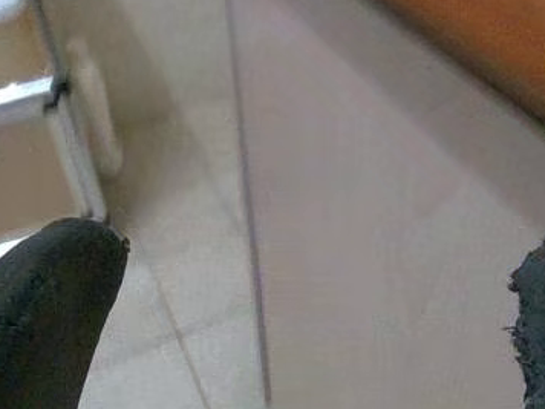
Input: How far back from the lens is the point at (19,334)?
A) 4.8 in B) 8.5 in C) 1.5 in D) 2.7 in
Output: D
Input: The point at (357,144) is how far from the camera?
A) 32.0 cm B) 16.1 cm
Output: A
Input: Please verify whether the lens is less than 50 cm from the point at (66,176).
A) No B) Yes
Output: A
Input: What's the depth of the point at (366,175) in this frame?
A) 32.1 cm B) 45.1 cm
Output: A
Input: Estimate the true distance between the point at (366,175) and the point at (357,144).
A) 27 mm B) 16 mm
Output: B
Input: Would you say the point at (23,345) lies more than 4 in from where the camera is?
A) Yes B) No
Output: B
